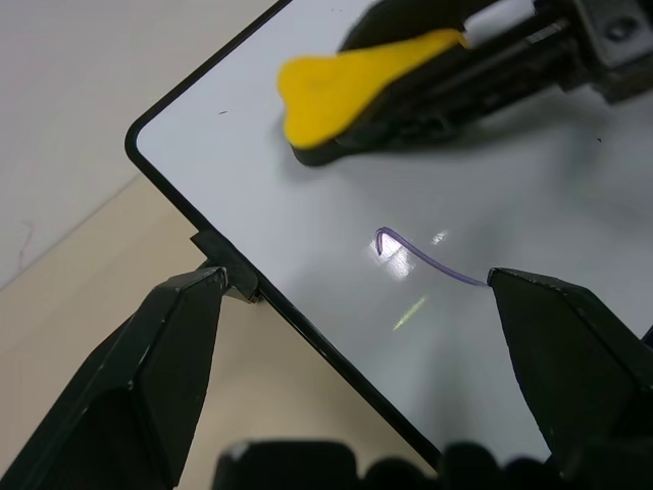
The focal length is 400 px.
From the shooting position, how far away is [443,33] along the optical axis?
0.145 m

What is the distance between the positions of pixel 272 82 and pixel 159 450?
152 mm

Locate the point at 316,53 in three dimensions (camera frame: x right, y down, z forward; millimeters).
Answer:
(-4, -87, 178)

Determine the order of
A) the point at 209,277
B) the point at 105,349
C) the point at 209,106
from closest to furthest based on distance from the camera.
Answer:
the point at 105,349 → the point at 209,277 → the point at 209,106

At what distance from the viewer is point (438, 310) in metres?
0.139

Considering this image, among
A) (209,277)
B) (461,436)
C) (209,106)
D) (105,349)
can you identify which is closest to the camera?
(105,349)

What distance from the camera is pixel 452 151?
15.7 centimetres

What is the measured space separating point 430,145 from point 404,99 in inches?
1.42

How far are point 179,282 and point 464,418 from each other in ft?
0.323

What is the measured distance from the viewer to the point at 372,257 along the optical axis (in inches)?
5.77

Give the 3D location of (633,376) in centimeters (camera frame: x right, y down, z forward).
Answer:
(4.8, 2.0, 6.2)

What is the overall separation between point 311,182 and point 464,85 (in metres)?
0.066

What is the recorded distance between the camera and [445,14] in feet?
0.459

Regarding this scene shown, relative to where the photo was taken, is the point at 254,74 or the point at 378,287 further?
the point at 254,74

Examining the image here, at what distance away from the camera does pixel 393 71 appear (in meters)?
0.146

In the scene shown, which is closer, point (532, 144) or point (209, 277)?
point (209, 277)

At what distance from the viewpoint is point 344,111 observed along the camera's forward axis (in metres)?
0.144

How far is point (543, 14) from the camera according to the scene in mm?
107

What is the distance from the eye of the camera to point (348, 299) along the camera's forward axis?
0.143m

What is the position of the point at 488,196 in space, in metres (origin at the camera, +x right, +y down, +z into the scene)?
(0.060, -0.019, 0.149)

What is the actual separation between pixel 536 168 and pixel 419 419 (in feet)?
0.329

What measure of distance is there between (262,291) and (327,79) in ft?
0.268

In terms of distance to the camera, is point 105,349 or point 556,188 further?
point 556,188
